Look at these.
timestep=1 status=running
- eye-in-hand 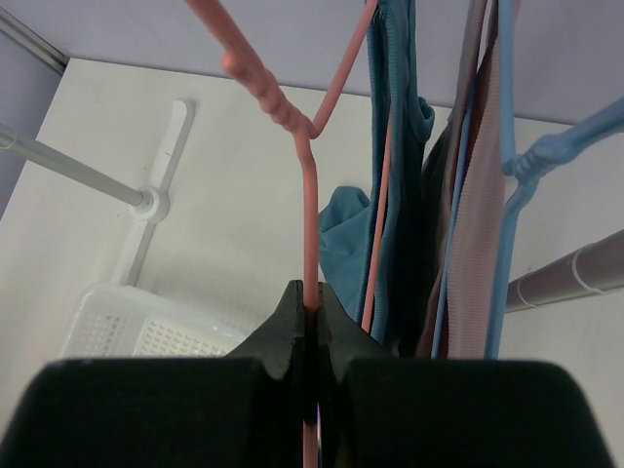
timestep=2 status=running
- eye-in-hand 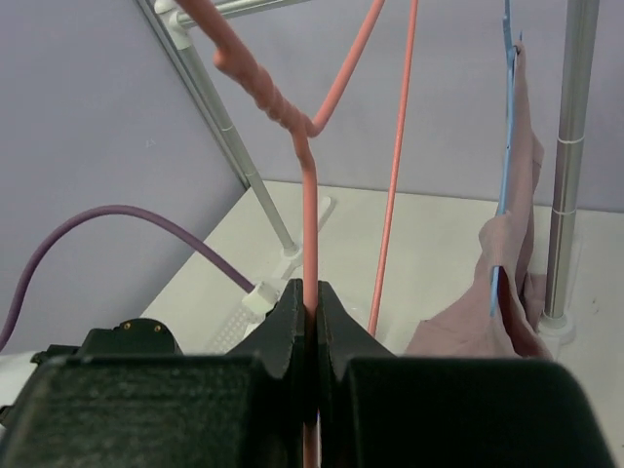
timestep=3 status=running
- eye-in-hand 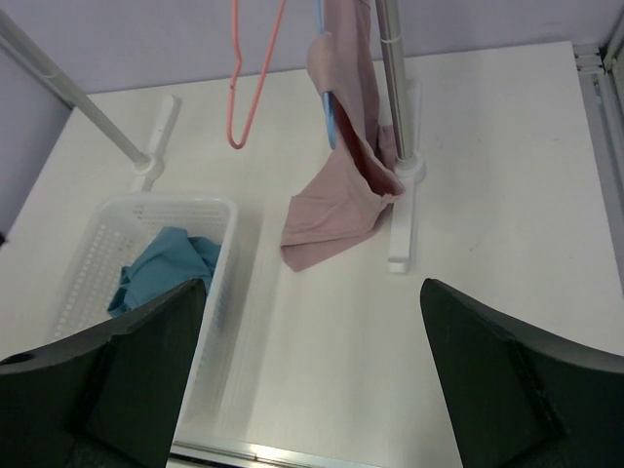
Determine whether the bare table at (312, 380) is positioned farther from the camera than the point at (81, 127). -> no
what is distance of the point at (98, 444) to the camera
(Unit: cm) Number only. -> 7.8
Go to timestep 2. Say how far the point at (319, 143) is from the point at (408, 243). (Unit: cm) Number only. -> 32.8
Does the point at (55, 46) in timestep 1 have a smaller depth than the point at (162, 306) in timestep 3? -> no
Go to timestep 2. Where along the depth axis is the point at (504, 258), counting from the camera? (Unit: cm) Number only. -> 30.9
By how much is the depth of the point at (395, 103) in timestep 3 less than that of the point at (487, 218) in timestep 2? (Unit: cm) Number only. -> 28.7
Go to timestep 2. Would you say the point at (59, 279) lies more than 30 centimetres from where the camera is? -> yes
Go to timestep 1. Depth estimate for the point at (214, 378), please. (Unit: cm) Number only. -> 3.3
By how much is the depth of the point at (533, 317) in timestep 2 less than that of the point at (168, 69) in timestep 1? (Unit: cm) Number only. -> 10.9
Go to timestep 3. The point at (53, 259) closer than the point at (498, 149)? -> no
